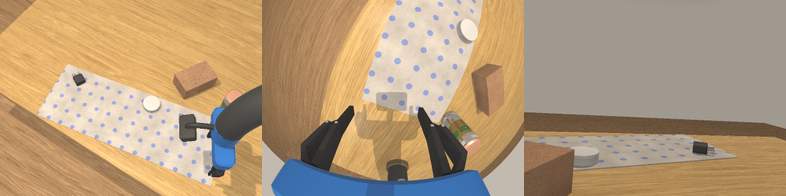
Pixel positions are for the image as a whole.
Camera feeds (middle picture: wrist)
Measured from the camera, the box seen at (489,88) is 0.193 meters away.
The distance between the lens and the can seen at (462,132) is 0.198 meters.
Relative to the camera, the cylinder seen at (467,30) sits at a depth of 0.182 meters.
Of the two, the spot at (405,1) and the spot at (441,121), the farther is the spot at (441,121).
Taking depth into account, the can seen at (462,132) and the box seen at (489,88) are 0.134 meters apart.
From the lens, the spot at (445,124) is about 0.268 meters away.
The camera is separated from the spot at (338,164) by 0.395 meters.
